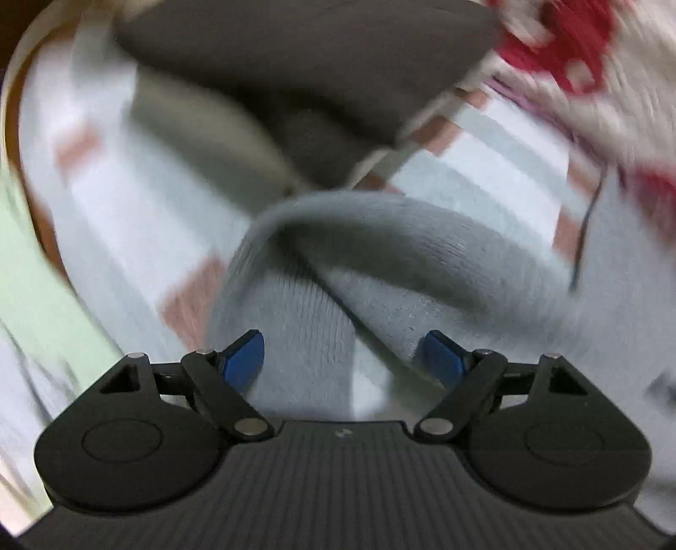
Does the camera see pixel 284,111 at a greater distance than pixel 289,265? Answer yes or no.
no
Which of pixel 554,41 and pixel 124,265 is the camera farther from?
pixel 554,41
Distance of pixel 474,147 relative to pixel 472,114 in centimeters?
6.5
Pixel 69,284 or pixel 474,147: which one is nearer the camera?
pixel 69,284
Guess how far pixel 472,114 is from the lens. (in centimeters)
31.6
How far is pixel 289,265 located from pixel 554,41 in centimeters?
46.3
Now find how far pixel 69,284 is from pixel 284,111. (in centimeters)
18.1
